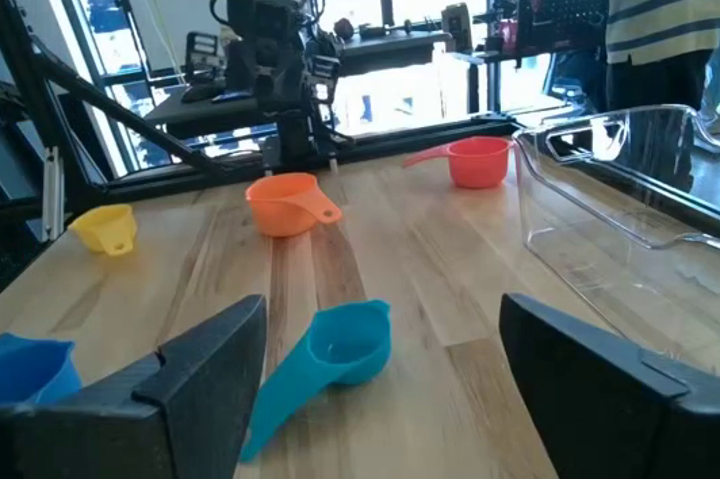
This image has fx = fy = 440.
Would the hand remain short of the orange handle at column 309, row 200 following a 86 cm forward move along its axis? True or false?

False

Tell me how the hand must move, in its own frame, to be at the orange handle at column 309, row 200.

The TCP reaches the orange handle at column 309, row 200 after a tool-frame translation of 5.4 cm left, 8.2 cm down and 38.8 cm forward.

